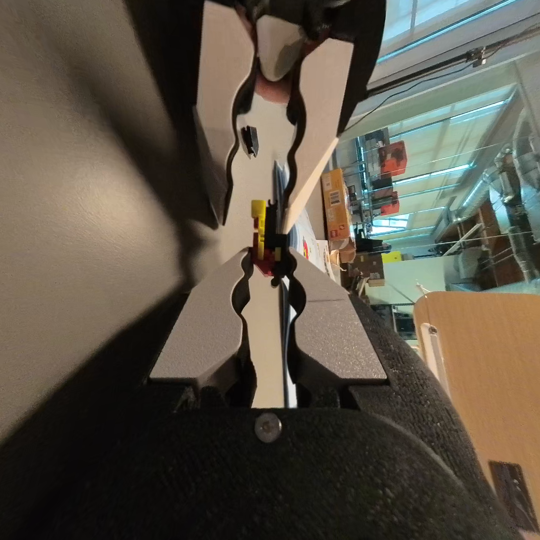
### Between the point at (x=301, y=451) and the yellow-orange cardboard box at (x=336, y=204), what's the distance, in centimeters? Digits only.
49.3

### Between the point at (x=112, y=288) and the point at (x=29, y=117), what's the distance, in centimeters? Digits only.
5.9

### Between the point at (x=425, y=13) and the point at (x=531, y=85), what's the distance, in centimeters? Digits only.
131.3

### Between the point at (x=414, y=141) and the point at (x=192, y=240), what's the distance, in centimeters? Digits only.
516.0

